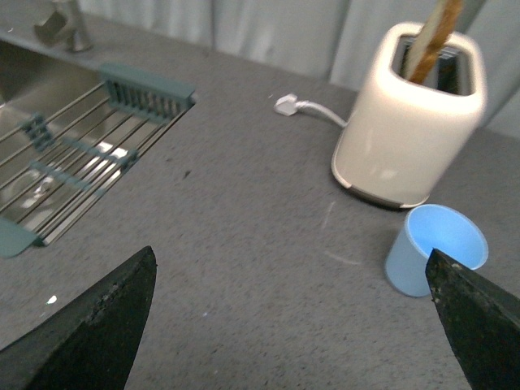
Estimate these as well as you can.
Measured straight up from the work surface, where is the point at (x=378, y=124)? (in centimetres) 12.2 cm.
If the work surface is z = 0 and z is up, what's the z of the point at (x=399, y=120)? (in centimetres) 13.5 cm.
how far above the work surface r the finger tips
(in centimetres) 23.9 cm.
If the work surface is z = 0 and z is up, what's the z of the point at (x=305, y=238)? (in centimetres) 0.0 cm.
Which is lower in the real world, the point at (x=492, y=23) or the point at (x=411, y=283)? The point at (x=411, y=283).
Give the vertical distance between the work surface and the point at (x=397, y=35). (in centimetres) 16.9 cm.
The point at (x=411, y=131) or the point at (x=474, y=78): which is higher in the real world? The point at (x=474, y=78).
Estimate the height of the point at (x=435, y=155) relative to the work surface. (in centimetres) 10.4 cm.
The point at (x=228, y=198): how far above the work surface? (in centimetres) 0.0 cm.
